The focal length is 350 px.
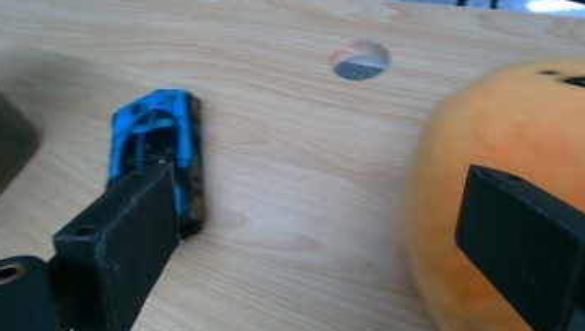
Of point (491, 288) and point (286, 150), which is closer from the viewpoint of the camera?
point (491, 288)

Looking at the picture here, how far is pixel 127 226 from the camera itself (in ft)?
0.23

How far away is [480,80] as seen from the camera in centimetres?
16.3

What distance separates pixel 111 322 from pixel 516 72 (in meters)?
0.17

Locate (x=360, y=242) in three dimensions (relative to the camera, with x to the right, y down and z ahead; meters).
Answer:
(0.041, 0.047, 0.216)

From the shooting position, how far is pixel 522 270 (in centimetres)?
7.7

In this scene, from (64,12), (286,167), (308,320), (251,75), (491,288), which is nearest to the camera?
(491,288)

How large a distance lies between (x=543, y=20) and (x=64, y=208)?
1.347 feet

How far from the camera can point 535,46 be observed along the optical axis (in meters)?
0.28

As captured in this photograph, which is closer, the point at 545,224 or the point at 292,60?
the point at 545,224

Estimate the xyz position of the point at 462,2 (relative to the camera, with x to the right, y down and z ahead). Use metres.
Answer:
(0.393, -0.377, 0.824)

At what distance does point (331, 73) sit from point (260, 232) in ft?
0.49

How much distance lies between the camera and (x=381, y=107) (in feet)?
0.88

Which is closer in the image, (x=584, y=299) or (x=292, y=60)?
(x=584, y=299)

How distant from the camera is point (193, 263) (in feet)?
0.74

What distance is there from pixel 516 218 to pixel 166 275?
20.3 cm

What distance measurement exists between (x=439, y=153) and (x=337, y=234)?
93mm

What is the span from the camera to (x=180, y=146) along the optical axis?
0.812 feet

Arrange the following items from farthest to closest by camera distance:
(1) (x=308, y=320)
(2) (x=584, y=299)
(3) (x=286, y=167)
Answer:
(3) (x=286, y=167) → (1) (x=308, y=320) → (2) (x=584, y=299)

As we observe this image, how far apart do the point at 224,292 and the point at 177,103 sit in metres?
0.15

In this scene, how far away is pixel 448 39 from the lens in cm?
29.7

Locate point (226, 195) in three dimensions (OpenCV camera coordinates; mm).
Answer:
(-47, 21, 249)

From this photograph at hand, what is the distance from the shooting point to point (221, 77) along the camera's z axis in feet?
1.04
